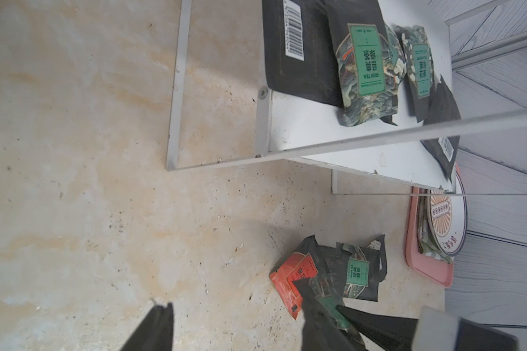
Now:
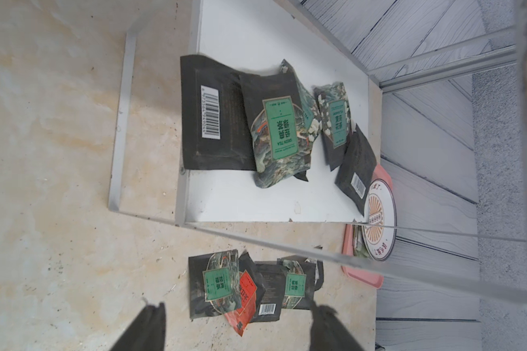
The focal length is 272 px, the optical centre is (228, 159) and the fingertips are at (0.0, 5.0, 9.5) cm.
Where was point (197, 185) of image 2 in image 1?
[280, 111]
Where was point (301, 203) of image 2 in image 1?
[385, 156]
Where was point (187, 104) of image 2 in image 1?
[268, 16]
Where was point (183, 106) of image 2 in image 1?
[265, 20]
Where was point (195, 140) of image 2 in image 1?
[278, 58]
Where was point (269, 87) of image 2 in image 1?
[354, 11]
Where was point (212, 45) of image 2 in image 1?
out of view
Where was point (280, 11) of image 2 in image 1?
out of view
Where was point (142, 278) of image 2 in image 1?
[199, 246]
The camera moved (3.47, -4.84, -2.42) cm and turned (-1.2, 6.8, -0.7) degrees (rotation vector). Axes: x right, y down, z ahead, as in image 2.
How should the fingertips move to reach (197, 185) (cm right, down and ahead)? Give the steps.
Match in image 1: (280, 111)
Lens distortion: small
Corrected for the turn = (280, 111) rotated by (1.2, -6.8, 0.7) degrees = (248, 106)
Shift in y = 106 − 185 = -79 px
Pixels from centre = 106 − 159 = -53 px
Depth = (focal length × move down − pixels from centre × move ahead) ÷ shift = (272 × (-4.84) − (-53) × (-2.42)) ÷ (-79) = (-1316.48 − 128.26) ÷ (-79) = -1444.74 ÷ (-79) = 18.3 cm
Right of the camera = (x − centre x) × depth ÷ focal length = (197 − 228) × 18.3 ÷ 272 = -2.1 cm
Down from the camera = (y − centre y) × depth ÷ focal length = (185 − 159) × 18.3 ÷ 272 = 1.7 cm
From the fingertips = (right, down, depth) − fingertips = (-2.1, 1.7, 18.3) − (0.0, 5.0, 9.5) = (-2.1, -3.3, 8.8) cm
Is that point where the fingertips would close? no
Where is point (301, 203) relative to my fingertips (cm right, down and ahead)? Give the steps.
Match in image 1: (385, 156)
Lens distortion: small
Corrected for the turn = (385, 156) rotated by (1.2, -6.8, 0.7) degrees = (345, 152)
Shift in y = 152 − 203 = -51 px
Pixels from centre = 152 − 159 = -7 px
Depth = (focal length × move down − pixels from centre × move ahead) ÷ shift = (272 × (-4.84) − (-7) × (-2.42)) ÷ (-51) = (-1316.48 − 16.94) ÷ (-51) = -1333.42 ÷ (-51) = 26.1 cm
Right of the camera ≈ 6.9 cm
Down from the camera ≈ 4.0 cm
From the fingertips = (right, down, depth) − fingertips = (6.9, 4.0, 26.1) − (0.0, 5.0, 9.5) = (6.9, -1.0, 16.6) cm
Is that point where the fingertips would close? no
